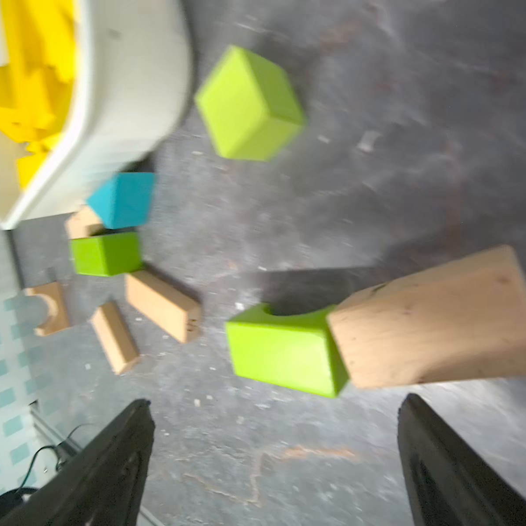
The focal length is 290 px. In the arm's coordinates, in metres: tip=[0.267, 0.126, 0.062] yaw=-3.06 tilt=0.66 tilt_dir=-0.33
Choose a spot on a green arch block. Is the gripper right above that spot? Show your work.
Green arch block: pixel (280, 350)
Going straight down, the gripper lands at: (320, 371)
Gap right in the picture ~ -0.020 m
Gap up in the picture ~ 0.002 m
Picture right, in the arm's axes = (cos(yaw), sin(yaw)) = (cos(-3.06), sin(-3.06)) = (-0.997, -0.082)
Picture up, in the arm's axes = (-sin(yaw), cos(yaw)) = (0.082, -0.997)
Move = gap right * picture right + gap up * picture up = -0.020 * (-0.997, -0.082) + 0.002 * (0.082, -0.997) = (0.020, 0.000) m
New position = tip + move = (0.267, 0.126) + (0.020, 0.000) = (0.287, 0.126) m
Length of the move = sqrt(0.020**2 + 0.000**2) = 0.02000 m
Lined up (within 0.02 m)? 0.02000 >= 0.02, so no
